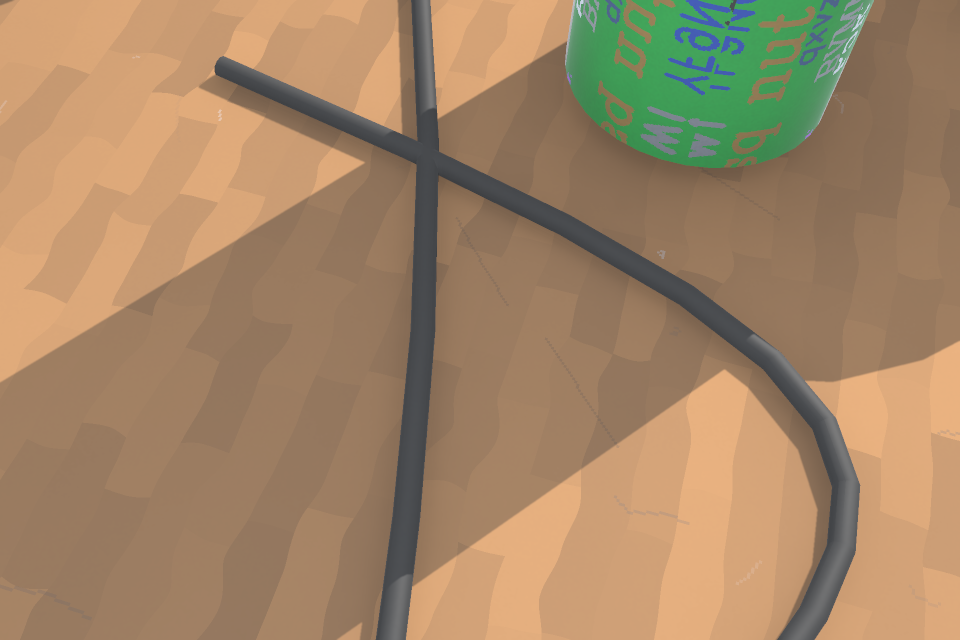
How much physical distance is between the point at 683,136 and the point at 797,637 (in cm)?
10.8

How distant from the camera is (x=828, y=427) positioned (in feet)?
0.65

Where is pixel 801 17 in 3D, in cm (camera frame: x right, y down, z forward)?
(6.2, -5.9, 19.9)

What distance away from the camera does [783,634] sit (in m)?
0.18

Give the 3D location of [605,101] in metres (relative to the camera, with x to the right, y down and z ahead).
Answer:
(0.028, -0.049, 0.232)

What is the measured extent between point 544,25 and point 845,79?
0.08m

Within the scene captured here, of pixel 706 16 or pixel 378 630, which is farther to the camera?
pixel 706 16

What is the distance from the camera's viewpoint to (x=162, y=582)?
179 millimetres

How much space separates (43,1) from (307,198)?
9.7 cm

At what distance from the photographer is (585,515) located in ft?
0.62

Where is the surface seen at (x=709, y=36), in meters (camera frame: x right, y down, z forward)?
(0.046, -0.056, 0.203)

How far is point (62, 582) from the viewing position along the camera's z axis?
17.8 cm

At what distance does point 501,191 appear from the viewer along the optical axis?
22.7cm

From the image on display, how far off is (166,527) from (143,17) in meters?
0.14

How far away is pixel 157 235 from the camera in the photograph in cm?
22.2

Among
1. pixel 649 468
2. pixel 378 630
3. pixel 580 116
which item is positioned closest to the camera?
pixel 378 630

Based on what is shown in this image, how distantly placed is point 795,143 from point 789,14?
0.146ft

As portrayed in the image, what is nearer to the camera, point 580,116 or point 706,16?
point 706,16

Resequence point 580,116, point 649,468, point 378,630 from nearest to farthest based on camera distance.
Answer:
point 378,630
point 649,468
point 580,116

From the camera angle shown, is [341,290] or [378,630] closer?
[378,630]

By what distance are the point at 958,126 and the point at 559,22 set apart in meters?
0.10

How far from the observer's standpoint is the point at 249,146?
0.780 feet

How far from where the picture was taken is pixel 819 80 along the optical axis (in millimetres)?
219
